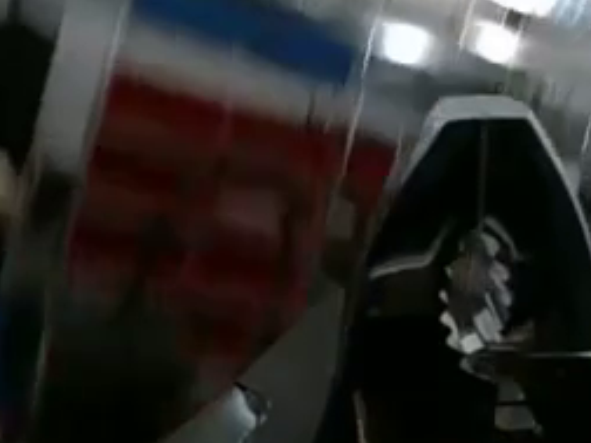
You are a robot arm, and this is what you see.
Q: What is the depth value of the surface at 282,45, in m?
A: 3.66 meters
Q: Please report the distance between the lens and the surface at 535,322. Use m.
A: 0.08 meters
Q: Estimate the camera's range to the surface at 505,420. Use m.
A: 0.09 meters
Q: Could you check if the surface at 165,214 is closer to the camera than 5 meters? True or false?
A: true
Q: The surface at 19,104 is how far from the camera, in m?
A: 3.42 meters
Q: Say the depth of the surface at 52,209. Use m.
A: 3.37 meters
